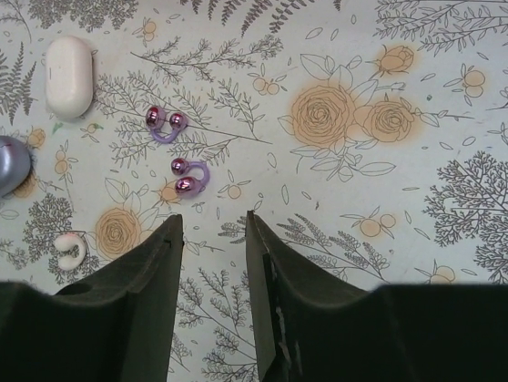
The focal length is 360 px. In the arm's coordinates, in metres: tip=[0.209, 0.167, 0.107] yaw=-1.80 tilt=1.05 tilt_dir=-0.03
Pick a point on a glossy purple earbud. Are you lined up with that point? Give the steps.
Glossy purple earbud: pixel (155, 115)
Where the gripper would land if lowered straight down: (262, 224)
Offset right in the image ≈ -0.073 m
Offset up in the image ≈ 0.078 m
Image right, in the arm's axes = (cos(yaw), sin(yaw)) = (cos(-1.80), sin(-1.80)) = (-0.227, -0.974)
Image up, in the arm's axes = (-sin(yaw), cos(yaw)) = (0.974, -0.227)
Move = offset right × image right + offset up × image up = -0.073 × (-0.227, -0.974) + 0.078 × (0.974, -0.227) = (0.093, 0.053) m
New position = tip + move = (0.209, 0.167) + (0.093, 0.053) = (0.302, 0.220) m
Distance to move = √(0.093² + 0.053²) = 0.107 m
Lined up (within 0.02 m)? 0.107 ≥ 0.02, so no
